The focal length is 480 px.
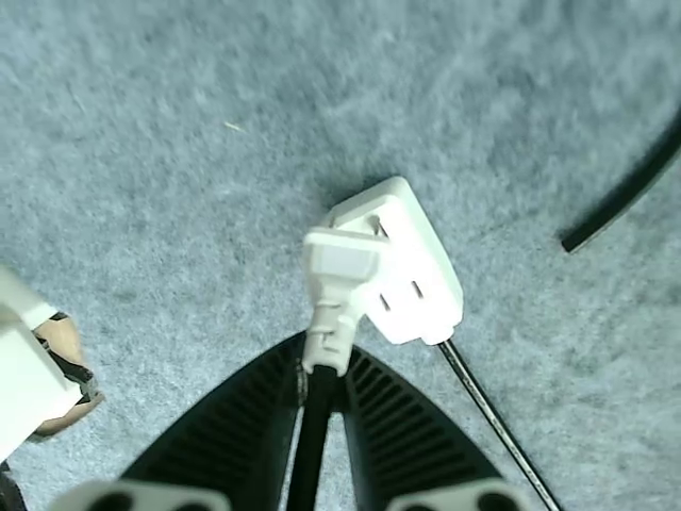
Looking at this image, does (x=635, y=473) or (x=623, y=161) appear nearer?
(x=623, y=161)

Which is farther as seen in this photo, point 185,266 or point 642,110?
point 185,266

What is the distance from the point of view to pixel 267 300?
18.7 centimetres

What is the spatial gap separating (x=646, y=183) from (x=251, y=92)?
4.59 inches

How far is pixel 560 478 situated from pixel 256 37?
199 millimetres

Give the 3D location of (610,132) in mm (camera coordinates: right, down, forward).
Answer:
(70, -34, 130)

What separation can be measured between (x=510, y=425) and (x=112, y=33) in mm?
195

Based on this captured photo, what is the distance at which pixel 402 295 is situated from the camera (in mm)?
148

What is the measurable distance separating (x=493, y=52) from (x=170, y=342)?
0.170 metres

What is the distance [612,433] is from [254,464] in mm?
152

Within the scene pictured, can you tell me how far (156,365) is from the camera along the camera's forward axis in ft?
0.722

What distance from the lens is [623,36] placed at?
119 millimetres

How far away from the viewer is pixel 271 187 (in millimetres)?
163

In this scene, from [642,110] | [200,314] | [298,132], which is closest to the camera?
[642,110]

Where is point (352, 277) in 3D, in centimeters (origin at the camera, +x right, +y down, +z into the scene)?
(0.0, 0.5, 12.7)

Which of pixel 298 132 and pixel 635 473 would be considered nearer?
pixel 298 132

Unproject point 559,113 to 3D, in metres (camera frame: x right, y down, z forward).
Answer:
(0.056, -0.039, 0.131)

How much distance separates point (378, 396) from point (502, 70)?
9.1cm

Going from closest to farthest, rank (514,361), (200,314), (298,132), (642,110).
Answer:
(642,110) → (298,132) → (514,361) → (200,314)

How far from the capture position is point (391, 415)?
9.7 centimetres

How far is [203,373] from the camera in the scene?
21.6cm

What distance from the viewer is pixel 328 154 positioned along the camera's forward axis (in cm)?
15.2

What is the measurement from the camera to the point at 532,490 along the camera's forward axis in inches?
7.99
